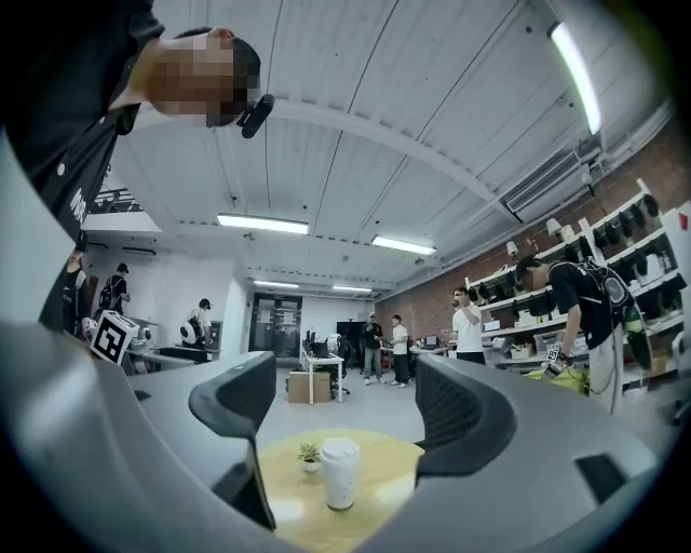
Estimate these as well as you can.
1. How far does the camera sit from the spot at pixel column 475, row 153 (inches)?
52.5 in
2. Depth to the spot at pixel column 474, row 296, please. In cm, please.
229.6 cm
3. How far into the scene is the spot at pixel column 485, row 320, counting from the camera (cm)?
245.3 cm
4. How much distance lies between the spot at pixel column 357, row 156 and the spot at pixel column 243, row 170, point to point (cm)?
137.9 cm
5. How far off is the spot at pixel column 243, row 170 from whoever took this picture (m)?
1.616 m
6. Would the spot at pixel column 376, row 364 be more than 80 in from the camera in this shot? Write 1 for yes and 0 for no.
1
